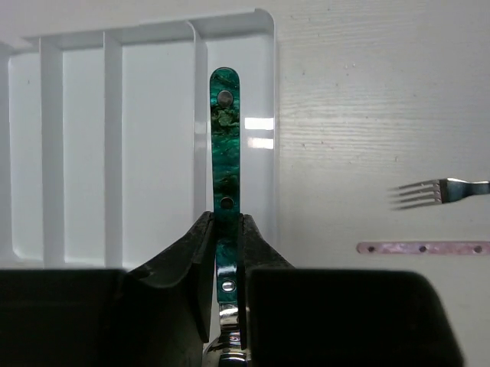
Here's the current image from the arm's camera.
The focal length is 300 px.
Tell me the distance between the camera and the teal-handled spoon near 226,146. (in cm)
12.8 cm.
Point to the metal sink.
I don't see a metal sink.
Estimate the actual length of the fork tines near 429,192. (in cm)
3.5 cm.
